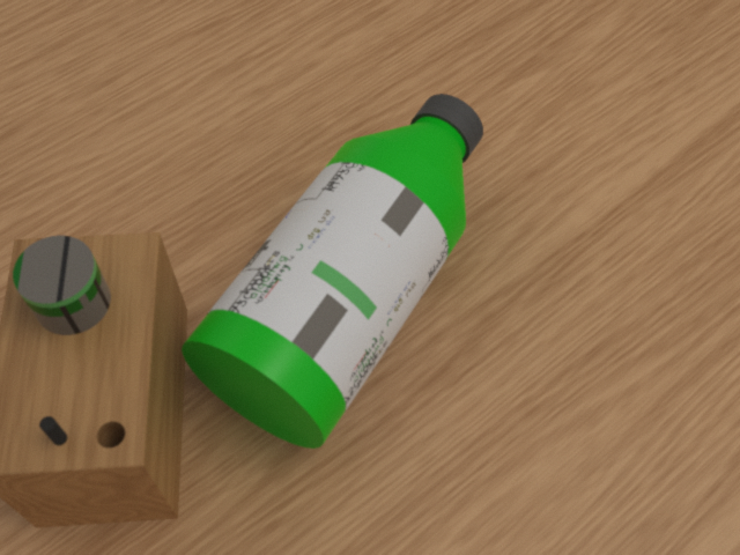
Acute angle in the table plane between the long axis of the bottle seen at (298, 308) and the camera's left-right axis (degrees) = 59
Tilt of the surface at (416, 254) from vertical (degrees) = 34
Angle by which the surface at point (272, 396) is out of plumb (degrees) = 0
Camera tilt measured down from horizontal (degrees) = 59
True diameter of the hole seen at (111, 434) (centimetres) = 0.9
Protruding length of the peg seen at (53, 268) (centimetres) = 2.3
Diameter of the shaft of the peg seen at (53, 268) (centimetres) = 2.6
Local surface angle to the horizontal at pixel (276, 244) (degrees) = 38
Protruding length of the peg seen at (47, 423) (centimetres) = 1.3
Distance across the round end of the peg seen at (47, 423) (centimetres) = 0.5
